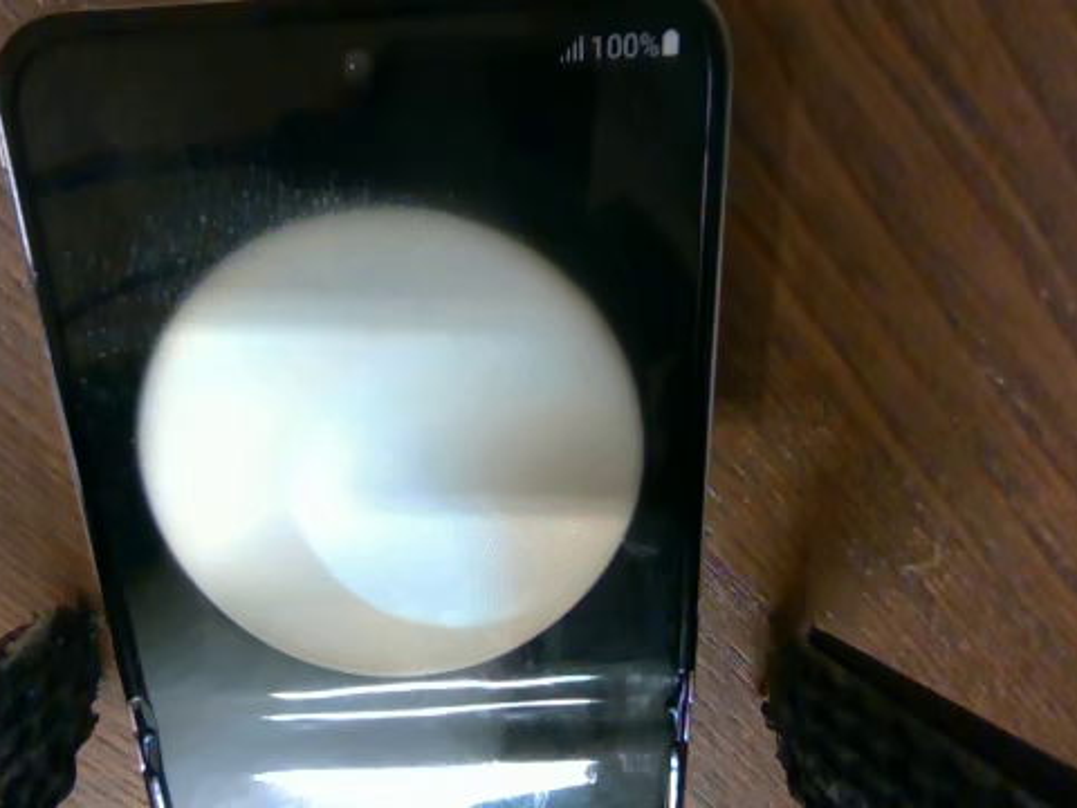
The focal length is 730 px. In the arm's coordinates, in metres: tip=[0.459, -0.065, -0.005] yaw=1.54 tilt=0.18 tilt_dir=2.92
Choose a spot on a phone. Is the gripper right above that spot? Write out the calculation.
Phone: at (225, 133)
Spot straight below the gripper: (440, 663)
Gap right in the image ≈ -0.023 m
Gap up in the image ≈ 0.064 m
Image right, in the arm's axes = (cos(yaw), sin(yaw)) = (cos(1.54), sin(1.54)) = (0.031, 1.000)
Image up, in the arm's axes = (-sin(yaw), cos(yaw)) = (-1.000, 0.031)
Move = gap right * image right + gap up * image up = -0.023 * (0.031, 1.000) + 0.064 * (-1.000, 0.031) = (-0.065, -0.021) m
Target = tip + move = (0.459, -0.065) + (-0.065, -0.021) = (0.394, -0.086) m
Length of the move = sqrt((-0.065)^2 + (-0.021)^2) = 0.068 m
Lined up (within 0.02 m)? 0.068 >= 0.02, so no
